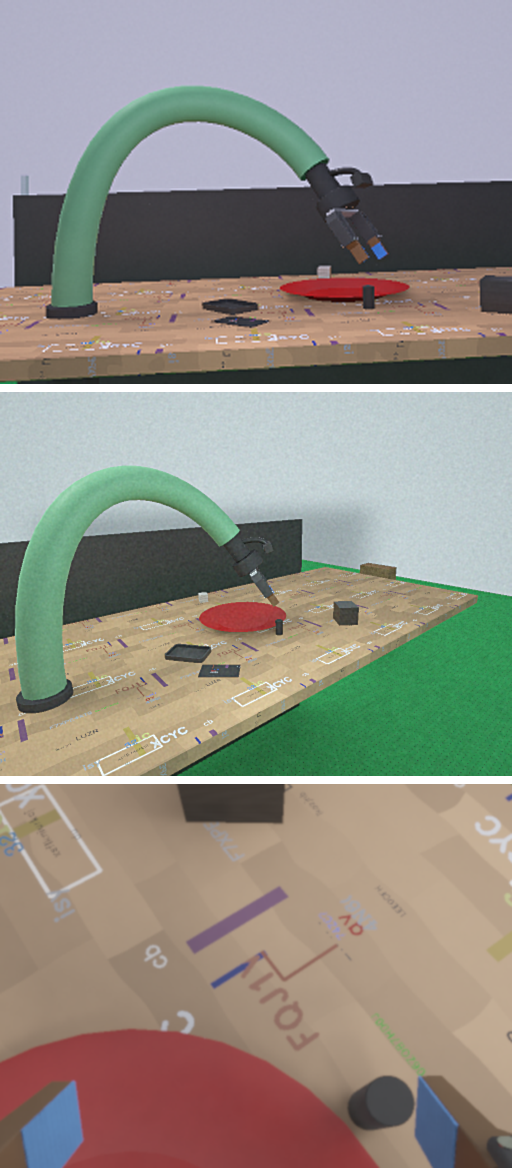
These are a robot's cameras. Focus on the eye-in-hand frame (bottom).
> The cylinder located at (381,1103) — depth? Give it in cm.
about 16.8 centimetres
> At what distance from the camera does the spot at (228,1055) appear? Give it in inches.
about 7.8 inches
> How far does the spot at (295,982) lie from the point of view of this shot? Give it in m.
about 0.232 metres
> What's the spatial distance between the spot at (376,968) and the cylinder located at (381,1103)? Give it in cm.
about 8.9 centimetres
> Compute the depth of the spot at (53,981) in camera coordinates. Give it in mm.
about 235 millimetres
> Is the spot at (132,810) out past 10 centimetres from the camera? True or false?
true
